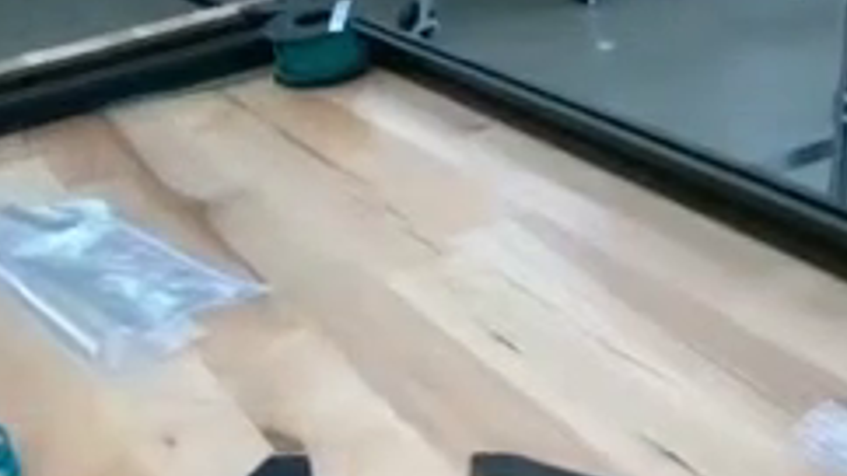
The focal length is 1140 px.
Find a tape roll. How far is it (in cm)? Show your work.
Location: (316, 40)
Edge pixels: (274, 43), (362, 43)
Size in the image = 362 - 274 = 88 px
Real size ≈ 5.5 cm
Depth = focal length · real size / size in the image = 1140 · 5.5 / 88 = 71.2 cm
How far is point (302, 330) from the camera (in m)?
0.452
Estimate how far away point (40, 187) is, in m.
0.630
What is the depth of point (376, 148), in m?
0.613
